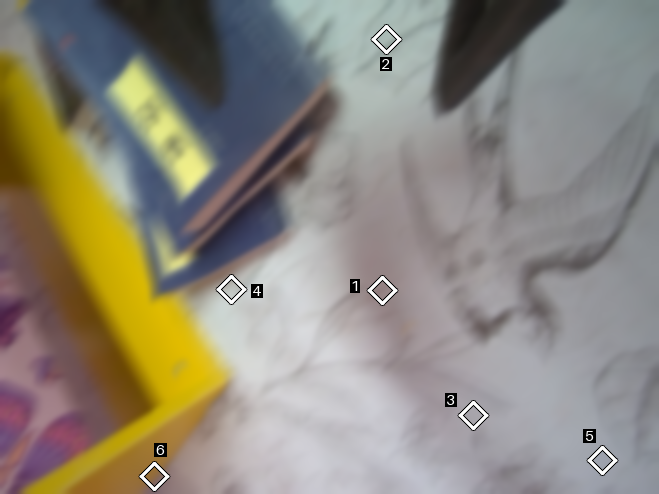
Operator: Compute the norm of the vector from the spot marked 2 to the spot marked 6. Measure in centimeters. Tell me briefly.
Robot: Roughly 44.2 centimetres in a straight line.
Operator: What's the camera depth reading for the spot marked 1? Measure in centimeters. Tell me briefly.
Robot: 16.9 centimetres.
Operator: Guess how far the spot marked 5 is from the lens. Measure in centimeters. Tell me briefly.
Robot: Estimated at 12.5 centimetres.
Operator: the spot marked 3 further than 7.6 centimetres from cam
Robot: yes
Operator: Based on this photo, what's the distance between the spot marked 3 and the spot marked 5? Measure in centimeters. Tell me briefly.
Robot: Roughly 5.4 centimetres in a straight line.
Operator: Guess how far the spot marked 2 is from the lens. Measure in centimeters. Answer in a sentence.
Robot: Its depth is about 15.4 centimetres.
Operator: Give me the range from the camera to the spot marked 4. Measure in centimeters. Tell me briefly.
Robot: 23.3 centimetres, roughly.
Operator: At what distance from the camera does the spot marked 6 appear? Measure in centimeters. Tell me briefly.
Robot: About 30.7 centimetres from the camera.
